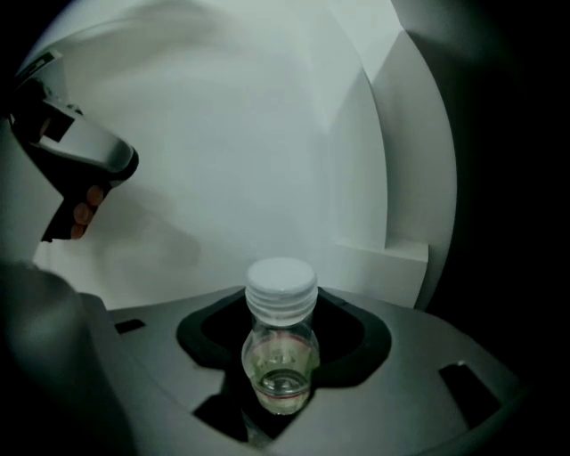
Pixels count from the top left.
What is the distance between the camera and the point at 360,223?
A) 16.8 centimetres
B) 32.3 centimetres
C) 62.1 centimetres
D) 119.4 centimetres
B
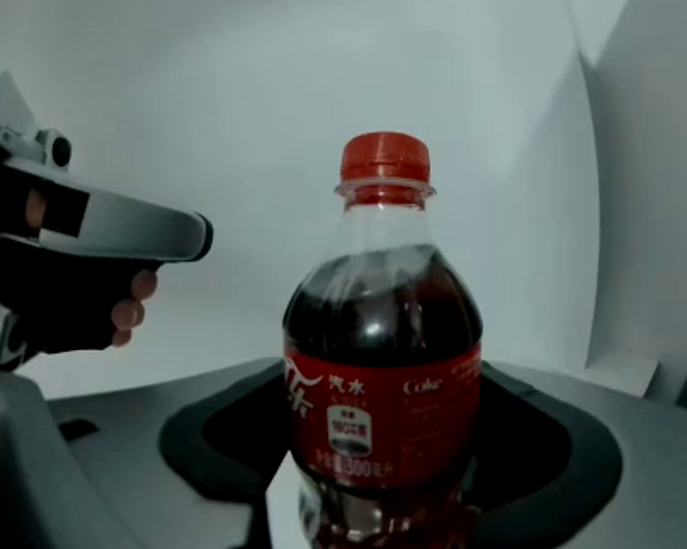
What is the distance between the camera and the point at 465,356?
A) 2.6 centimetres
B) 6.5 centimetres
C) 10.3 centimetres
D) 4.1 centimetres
B
